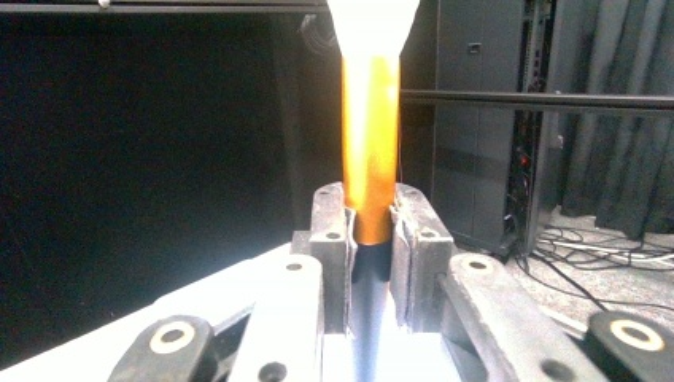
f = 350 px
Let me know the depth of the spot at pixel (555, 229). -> 1724 millimetres.
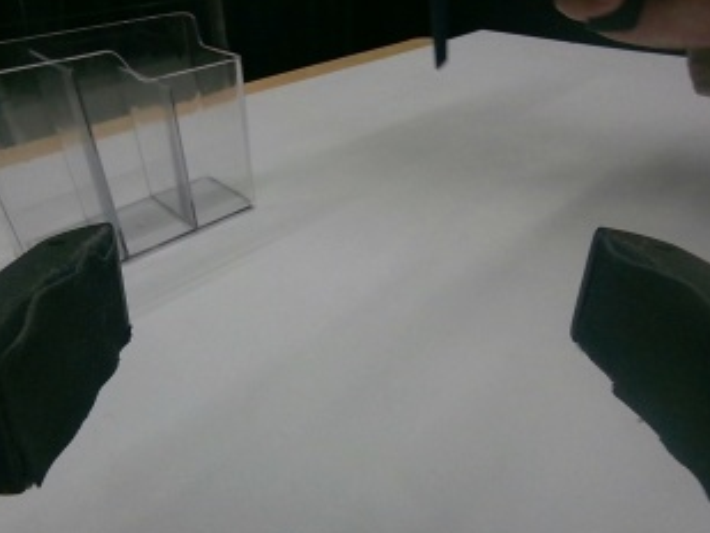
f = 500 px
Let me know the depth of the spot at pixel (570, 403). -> 183 millimetres.
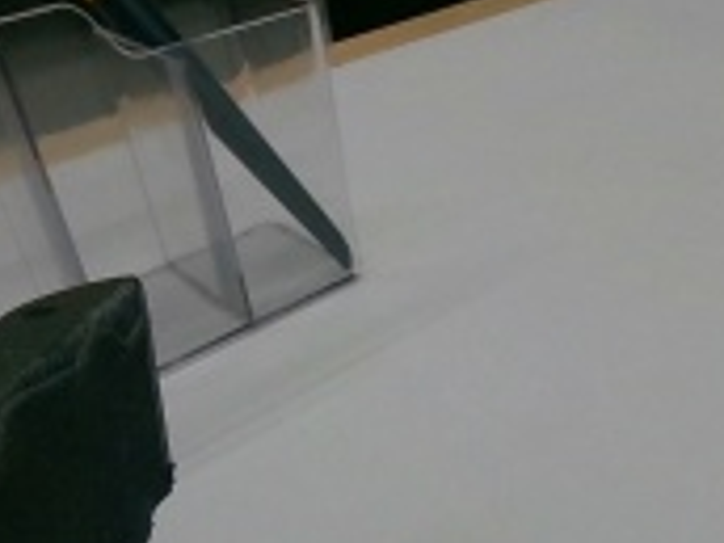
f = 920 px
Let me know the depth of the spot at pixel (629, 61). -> 462 millimetres.
